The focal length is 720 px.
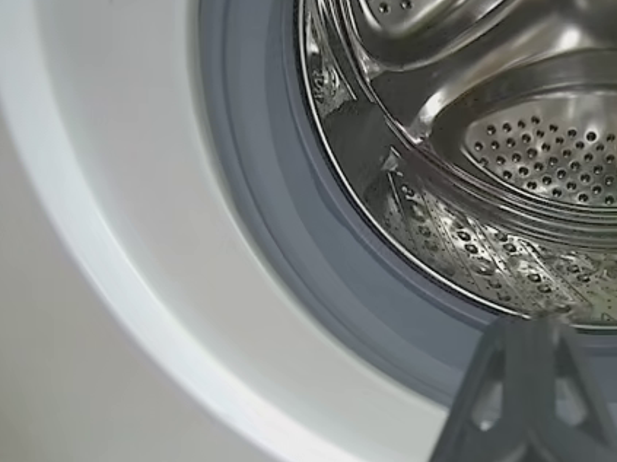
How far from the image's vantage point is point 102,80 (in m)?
0.36

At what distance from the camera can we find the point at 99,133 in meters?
0.38

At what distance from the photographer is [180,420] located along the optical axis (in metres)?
0.44

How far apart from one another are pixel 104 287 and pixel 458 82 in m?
0.42

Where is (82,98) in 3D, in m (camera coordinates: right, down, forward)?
(-0.096, -0.058, 0.373)

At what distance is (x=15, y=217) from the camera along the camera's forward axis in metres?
0.40

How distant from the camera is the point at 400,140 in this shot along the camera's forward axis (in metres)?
0.74

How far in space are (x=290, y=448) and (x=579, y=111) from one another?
0.43 m

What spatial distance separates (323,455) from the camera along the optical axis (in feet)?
1.41

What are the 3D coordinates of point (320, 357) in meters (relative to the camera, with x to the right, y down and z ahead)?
(0.006, 0.069, 0.403)

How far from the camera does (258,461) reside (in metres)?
0.43

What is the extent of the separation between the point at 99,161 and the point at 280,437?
17.3 cm

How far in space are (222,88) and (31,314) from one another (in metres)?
0.17

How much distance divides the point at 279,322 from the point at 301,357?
0.078 feet

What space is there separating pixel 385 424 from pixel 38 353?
19.1 centimetres

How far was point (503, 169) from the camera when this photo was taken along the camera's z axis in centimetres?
72.7

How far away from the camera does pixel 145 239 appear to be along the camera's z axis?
0.40 metres

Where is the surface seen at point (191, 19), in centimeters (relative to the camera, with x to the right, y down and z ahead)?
(-4.5, -8.6, 33.3)
